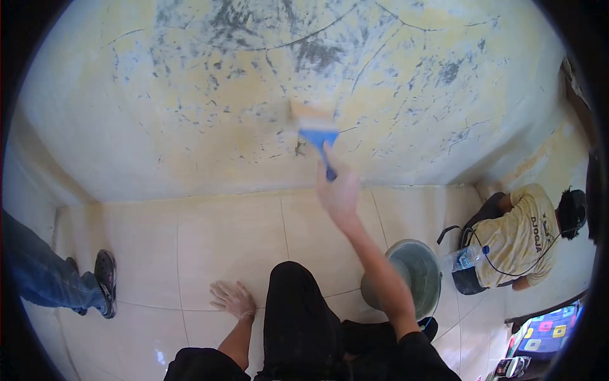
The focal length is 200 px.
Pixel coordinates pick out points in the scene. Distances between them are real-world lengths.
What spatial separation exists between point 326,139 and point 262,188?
0.414 metres

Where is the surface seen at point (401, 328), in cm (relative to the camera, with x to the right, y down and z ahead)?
(17.8, 24.0, 25.4)

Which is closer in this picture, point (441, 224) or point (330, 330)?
point (330, 330)

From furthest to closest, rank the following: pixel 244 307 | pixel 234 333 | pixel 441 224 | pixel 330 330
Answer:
1. pixel 441 224
2. pixel 244 307
3. pixel 330 330
4. pixel 234 333

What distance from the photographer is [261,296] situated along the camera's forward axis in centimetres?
59.0

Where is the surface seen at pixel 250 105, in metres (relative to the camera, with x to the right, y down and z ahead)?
(-0.107, -0.188, 0.371)

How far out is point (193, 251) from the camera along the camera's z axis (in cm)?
58.8

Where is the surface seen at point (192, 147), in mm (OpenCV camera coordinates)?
(-288, -125, 445)

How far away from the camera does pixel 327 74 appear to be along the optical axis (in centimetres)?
33.1

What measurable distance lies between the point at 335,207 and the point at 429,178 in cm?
80.9

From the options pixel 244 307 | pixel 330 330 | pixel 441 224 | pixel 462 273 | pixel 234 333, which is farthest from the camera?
pixel 441 224

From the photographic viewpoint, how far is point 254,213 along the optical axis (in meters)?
0.702

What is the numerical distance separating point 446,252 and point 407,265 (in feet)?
1.118

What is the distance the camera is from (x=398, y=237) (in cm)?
75.5

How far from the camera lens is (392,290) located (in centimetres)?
28.5

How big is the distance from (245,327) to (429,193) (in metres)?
1.042

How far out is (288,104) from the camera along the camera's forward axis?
1.268ft

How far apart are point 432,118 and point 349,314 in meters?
0.731

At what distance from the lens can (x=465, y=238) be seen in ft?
2.302

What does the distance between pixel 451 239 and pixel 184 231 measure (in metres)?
1.246

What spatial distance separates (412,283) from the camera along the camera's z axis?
23.88 inches

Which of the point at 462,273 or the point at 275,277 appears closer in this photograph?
the point at 275,277
